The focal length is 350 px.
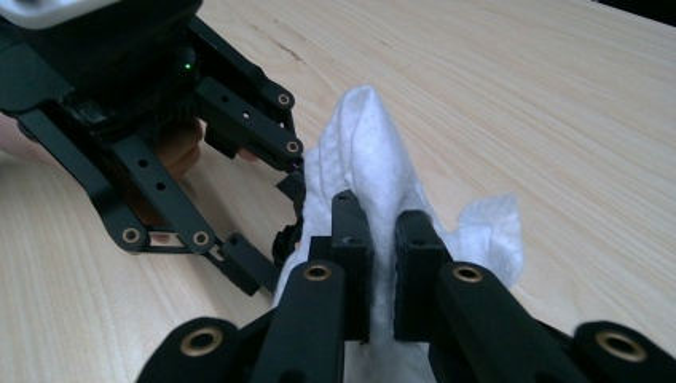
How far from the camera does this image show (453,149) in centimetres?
24.0

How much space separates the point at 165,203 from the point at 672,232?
0.857ft

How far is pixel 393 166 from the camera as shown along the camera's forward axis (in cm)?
9.2

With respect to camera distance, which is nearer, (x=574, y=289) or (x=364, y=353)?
(x=364, y=353)

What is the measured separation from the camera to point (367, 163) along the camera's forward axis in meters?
0.09

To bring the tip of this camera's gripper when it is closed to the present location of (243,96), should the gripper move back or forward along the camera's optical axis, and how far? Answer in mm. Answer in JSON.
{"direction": "forward", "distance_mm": 44}

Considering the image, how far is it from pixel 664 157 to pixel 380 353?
0.27 metres

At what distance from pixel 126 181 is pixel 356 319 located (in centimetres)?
10.3

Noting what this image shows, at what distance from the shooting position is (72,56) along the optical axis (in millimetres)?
95

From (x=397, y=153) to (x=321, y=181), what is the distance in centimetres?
2.9

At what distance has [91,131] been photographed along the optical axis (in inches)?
4.64

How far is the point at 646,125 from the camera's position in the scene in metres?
0.25

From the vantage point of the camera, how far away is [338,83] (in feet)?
0.96

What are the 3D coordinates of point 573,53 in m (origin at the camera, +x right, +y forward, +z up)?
(0.220, 0.321, 0.129)

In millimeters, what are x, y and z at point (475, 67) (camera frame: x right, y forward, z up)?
(123, 307, 110)

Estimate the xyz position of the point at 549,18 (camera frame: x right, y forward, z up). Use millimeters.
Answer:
(226, 367, 185)

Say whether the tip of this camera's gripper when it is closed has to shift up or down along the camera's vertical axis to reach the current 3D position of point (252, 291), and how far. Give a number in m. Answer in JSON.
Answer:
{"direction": "down", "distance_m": 0.033}

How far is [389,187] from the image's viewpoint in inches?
3.58

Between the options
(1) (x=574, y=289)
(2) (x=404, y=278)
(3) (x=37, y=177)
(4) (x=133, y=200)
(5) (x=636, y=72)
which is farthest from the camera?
(5) (x=636, y=72)

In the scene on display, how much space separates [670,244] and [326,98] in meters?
0.24

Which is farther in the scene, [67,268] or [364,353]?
[67,268]

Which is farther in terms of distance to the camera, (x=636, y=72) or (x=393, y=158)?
(x=636, y=72)

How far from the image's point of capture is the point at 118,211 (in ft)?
0.39

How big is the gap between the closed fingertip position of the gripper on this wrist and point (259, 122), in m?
0.07

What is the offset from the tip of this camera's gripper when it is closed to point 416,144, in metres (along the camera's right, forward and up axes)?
(0.047, 0.131, 0.040)

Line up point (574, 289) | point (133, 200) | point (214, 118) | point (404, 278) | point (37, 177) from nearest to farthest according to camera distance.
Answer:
point (404, 278) → point (133, 200) → point (214, 118) → point (574, 289) → point (37, 177)
